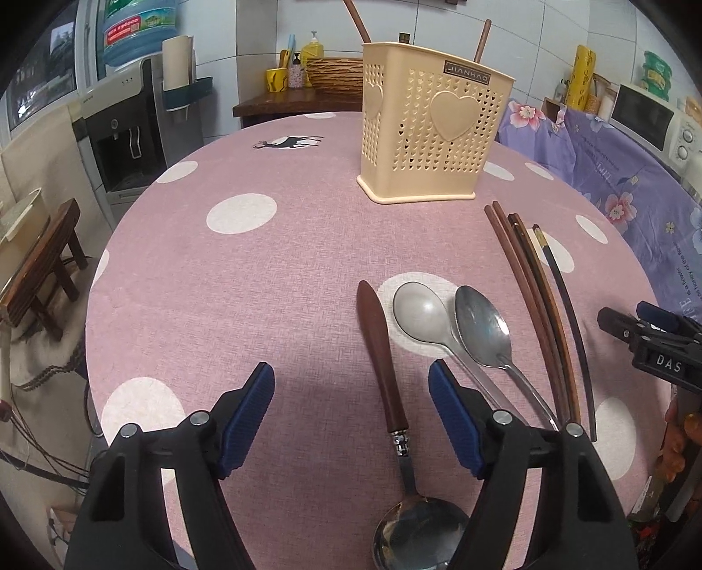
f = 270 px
How far into the scene is point <506, 171>, counting from the camera in centimetres?
=> That's 36.7 centimetres.
Estimate the camera's range to point <513, 219>. (Unit: centimetres)
=> Close to 24.7 centimetres.
How far are point <556, 382> and point <506, 171> from each other in centimetres?
=> Straight line: 37.7 centimetres.
